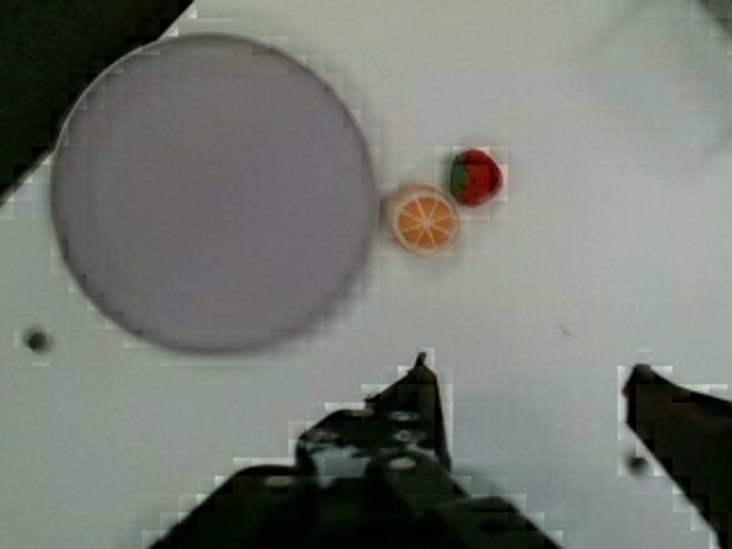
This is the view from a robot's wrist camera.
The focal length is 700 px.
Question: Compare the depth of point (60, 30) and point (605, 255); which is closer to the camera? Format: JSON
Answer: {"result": "point (605, 255)"}

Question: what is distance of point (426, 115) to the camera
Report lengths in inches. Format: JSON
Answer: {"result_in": 21.5}

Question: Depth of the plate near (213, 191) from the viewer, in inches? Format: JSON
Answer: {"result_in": 20.9}

